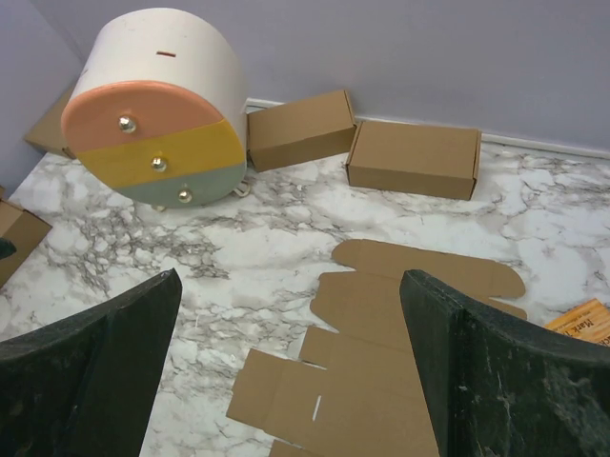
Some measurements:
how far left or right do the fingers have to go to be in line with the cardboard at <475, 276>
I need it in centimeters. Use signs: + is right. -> +23
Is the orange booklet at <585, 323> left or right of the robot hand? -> right
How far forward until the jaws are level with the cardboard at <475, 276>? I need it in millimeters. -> 180
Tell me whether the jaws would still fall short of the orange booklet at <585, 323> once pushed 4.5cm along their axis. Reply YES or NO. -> YES
